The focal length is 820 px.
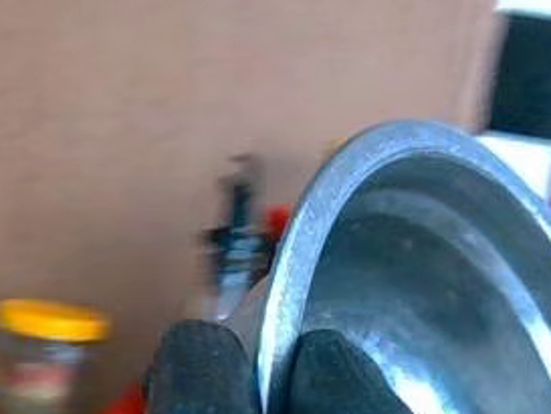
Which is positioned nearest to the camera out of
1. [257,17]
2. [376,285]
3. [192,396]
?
[192,396]

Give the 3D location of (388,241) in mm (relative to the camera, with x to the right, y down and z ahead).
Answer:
(22, 7, 167)

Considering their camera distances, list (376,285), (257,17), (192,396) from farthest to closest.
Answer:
(257,17)
(376,285)
(192,396)

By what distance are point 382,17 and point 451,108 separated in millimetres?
80

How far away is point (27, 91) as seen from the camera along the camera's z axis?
0.61m

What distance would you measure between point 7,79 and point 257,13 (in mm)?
191

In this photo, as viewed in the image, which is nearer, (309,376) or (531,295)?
(309,376)

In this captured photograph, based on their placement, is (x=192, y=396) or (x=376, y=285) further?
(x=376, y=285)

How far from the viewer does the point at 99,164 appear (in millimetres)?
604

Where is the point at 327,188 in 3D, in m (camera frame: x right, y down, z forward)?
(0.007, -0.002, 0.115)

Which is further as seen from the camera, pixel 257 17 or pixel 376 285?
pixel 257 17

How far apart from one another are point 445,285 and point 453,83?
0.44m

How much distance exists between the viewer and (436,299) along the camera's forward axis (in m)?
0.18

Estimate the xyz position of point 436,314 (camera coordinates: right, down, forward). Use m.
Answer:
(0.035, 0.023, 0.181)

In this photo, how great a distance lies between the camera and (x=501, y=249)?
0.598ft

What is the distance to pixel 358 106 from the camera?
60.0 centimetres

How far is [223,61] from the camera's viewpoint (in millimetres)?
603

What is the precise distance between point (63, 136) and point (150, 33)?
9.8 cm

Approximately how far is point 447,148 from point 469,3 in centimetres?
47.6

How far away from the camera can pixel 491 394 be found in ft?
0.61

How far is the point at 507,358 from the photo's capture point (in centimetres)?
18.7

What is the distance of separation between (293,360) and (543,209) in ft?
0.35

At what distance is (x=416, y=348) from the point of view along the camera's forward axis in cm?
17.9
